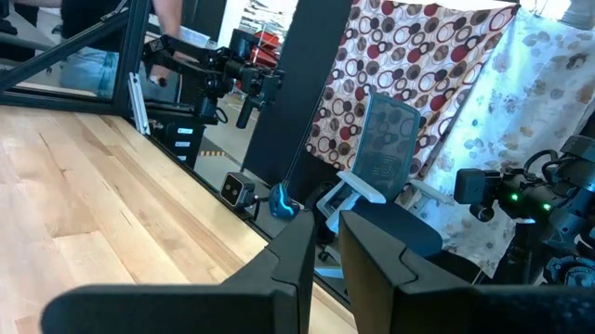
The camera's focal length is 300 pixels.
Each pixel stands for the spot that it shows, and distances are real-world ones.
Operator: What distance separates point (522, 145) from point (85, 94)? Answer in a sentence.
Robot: The distance separating point (522, 145) and point (85, 94) is roughly 6.3 ft.
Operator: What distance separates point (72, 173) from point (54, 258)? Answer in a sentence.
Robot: The distance separating point (72, 173) and point (54, 258) is roughly 0.6 ft.
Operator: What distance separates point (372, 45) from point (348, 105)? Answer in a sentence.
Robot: The distance separating point (372, 45) and point (348, 105) is roughly 1.4 ft.
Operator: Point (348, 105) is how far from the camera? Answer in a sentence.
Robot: Along the camera's viewing axis, point (348, 105) is 7.3 ft out.
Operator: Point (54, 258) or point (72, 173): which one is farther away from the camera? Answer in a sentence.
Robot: Of point (54, 258) and point (72, 173), the one sitting further away is point (72, 173).
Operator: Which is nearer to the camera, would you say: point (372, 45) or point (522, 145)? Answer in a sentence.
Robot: Looking at point (372, 45) and point (522, 145), the camera sits closer to point (522, 145).
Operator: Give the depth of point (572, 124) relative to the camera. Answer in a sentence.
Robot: Relative to the camera, point (572, 124) sits at a depth of 4.8 ft.
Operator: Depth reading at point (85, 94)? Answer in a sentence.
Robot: The estimated depth of point (85, 94) from the camera is 2.3 ft.
